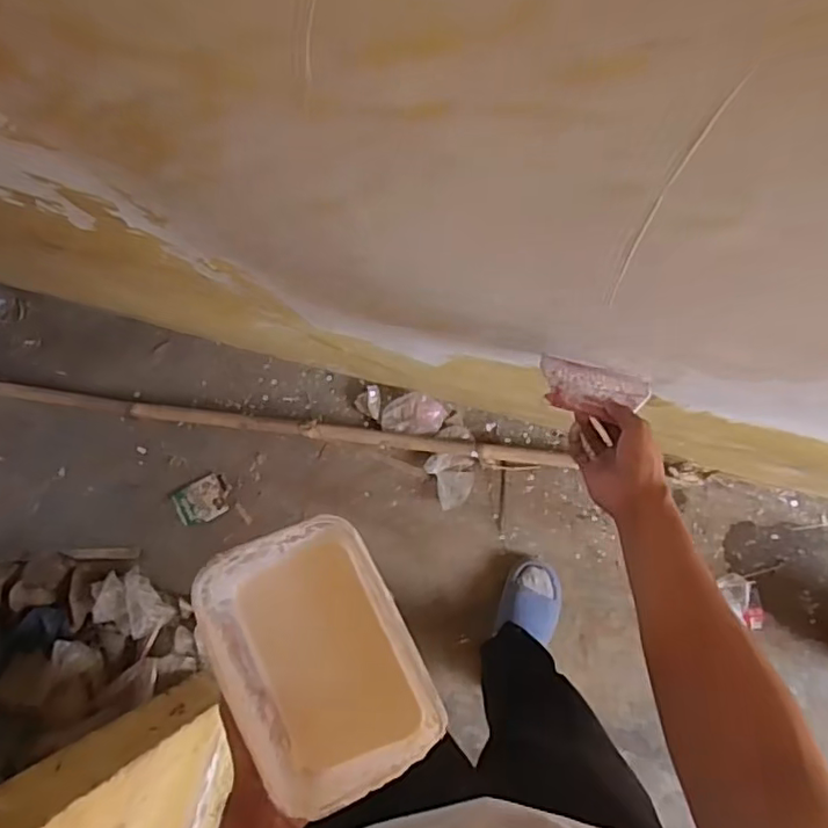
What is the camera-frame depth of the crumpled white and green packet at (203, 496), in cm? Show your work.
Edge pixels: (176, 513), (228, 487)
Physical size across the line of sight ≈ 13.4 cm
Apparent size = √((228 − 176)² + (513 − 487)²) = 58 px
Focal length ≈ 650 px
Depth = focal length × physical size / apparent size = 650 × 13.4 / 58 = 150.2 cm
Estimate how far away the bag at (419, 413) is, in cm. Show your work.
Edge pixels: (383, 408), (446, 419)
Physical size across the line of sight ≈ 14.0 cm
Apparent size = √((446 − 383)² + (419 − 408)²) = 64 px
Depth = focal length × physical size / apparent size = 650 × 14.0 / 64 = 142.2 cm
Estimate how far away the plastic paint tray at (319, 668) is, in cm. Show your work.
Edge pixels: (254, 539), (375, 790)
Physical size across the line of sight ≈ 18.7 cm
Apparent size = √((375 − 254)² + (790 − 539)²) = 279 px
Depth = focal length × physical size / apparent size = 650 × 18.7 / 279 = 43.6 cm
